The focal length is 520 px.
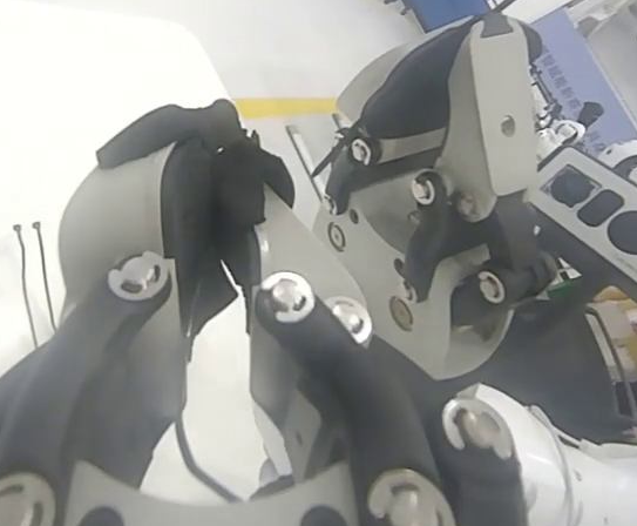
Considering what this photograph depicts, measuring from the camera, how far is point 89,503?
6.6cm

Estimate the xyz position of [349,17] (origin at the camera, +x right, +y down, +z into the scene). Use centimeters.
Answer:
(25.9, -220.4, 440.0)

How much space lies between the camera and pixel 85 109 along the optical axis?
484 millimetres

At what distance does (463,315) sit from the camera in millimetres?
179

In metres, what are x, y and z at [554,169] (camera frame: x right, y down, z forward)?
(0.103, -0.046, 0.255)

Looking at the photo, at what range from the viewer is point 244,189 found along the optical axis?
4.71 inches

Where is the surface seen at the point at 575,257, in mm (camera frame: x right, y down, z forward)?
(103, -7, 244)

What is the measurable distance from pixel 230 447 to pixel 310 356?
463 millimetres

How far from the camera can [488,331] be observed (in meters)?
0.190

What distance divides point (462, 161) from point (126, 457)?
118 millimetres

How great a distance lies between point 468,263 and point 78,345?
12.3 centimetres

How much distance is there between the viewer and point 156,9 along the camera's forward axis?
190.5 cm

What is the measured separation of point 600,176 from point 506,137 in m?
0.114

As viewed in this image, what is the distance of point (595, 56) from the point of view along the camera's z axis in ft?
19.430

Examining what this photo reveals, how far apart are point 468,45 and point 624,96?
7.271 m

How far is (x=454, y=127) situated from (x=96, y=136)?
0.433m

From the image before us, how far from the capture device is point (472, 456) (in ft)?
0.268

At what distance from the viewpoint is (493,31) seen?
0.143 m
